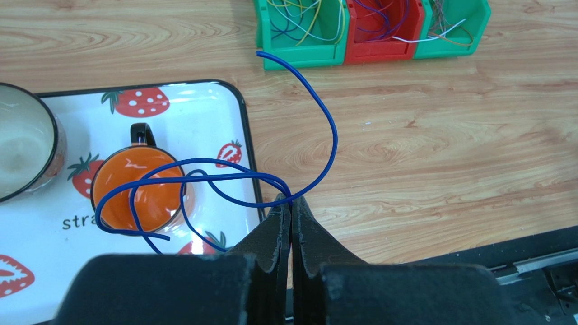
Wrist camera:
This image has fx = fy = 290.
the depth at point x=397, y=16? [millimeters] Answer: 465mm
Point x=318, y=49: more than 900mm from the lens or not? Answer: No
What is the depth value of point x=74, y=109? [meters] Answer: 0.369m
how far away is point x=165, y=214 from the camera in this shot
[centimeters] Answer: 29.1cm
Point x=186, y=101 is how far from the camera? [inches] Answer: 15.8in
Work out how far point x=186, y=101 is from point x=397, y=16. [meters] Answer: 0.352m
